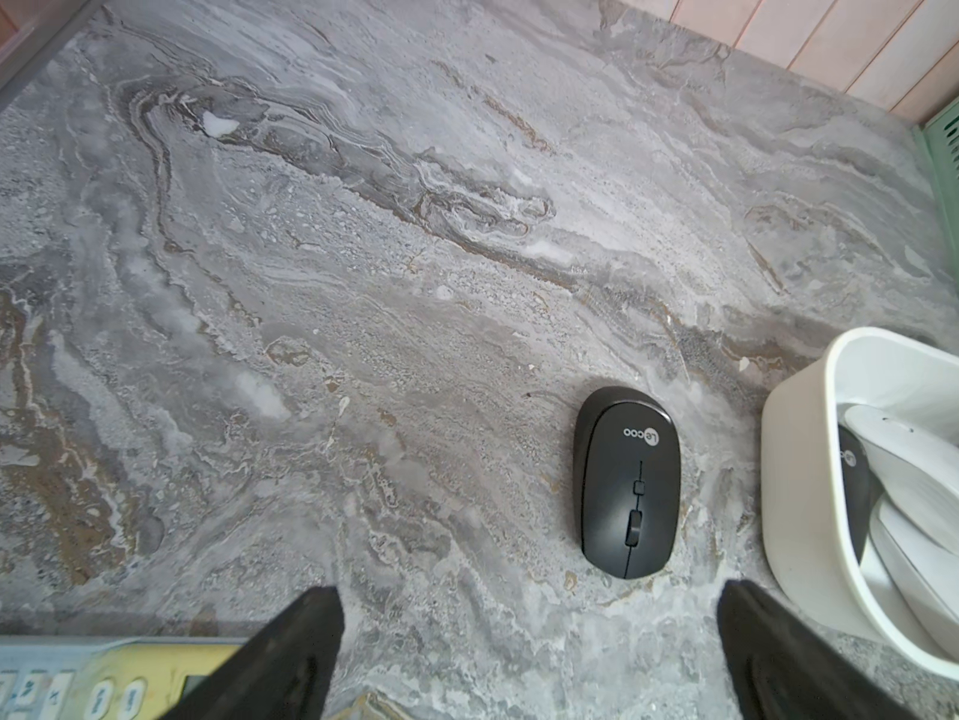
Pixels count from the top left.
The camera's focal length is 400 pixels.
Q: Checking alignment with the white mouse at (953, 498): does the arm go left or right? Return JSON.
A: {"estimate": "right"}
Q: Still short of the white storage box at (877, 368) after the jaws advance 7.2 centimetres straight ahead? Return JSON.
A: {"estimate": true}
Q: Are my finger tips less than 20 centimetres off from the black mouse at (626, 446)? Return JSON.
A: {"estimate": true}
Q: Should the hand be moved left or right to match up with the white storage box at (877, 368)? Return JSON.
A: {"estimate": "right"}
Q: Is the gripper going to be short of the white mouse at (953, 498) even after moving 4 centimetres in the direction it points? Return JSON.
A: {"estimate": true}
